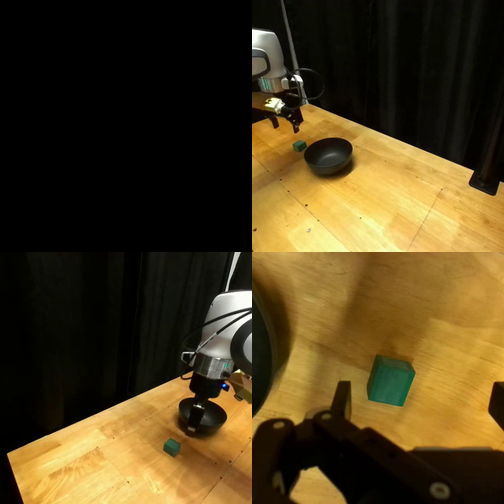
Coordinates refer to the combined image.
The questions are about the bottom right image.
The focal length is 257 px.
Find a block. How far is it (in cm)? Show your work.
Location: (391, 383)
Endpoints: (385, 403), (396, 358)
Size in the image = sqrt((396 - 385)^2 + (403 - 358)^2) = 46 px
True size ≈ 4.6 cm
Depth = focal length * true size / size in the image = 257 * 4.6 / 46 = 25.7 cm
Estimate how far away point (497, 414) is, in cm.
15.4
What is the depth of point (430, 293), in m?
0.239
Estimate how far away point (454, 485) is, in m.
0.072
